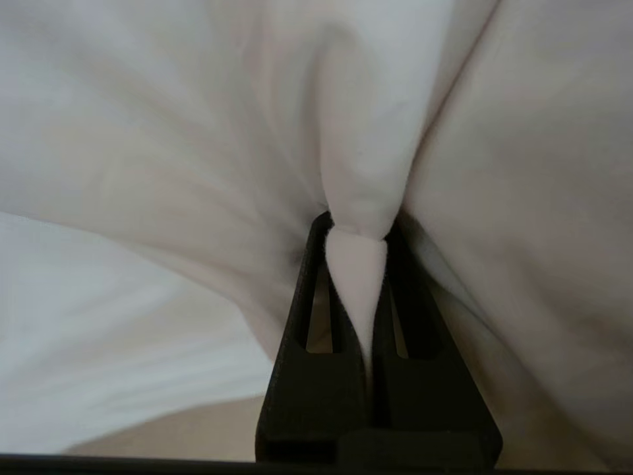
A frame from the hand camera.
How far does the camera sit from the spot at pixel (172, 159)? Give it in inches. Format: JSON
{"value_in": 5.8}
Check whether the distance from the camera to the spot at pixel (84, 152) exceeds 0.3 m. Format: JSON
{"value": false}
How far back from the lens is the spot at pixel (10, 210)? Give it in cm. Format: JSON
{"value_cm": 15.5}
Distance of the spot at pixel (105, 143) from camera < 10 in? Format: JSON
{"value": true}
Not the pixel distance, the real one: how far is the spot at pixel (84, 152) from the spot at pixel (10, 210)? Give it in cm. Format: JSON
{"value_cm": 3.7}
